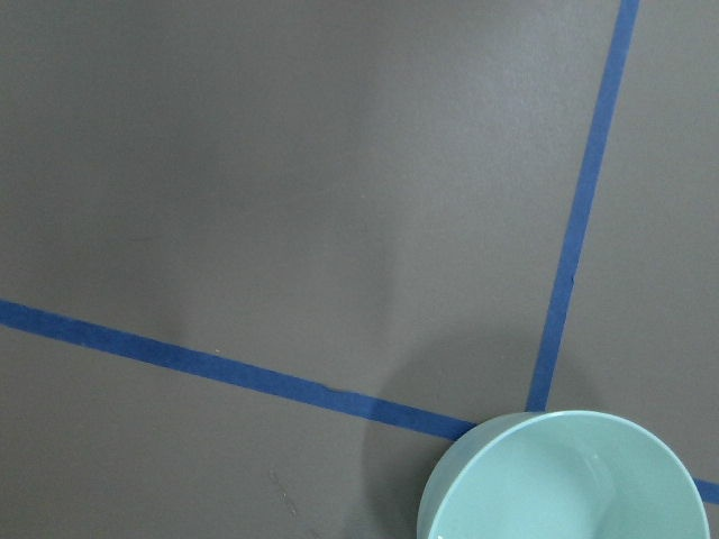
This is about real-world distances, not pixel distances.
1. need distance the spot at pixel (595, 33) to the spot at pixel (651, 275)
11.9 cm
2. What's the range from the camera to the spot at pixel (597, 224)?
24.5 cm
3. Distance of the spot at pixel (651, 275) from the lens?
24.8 cm
4. Compare the depth of the spot at pixel (698, 180) and the spot at pixel (210, 218). Which is farther?
the spot at pixel (698, 180)
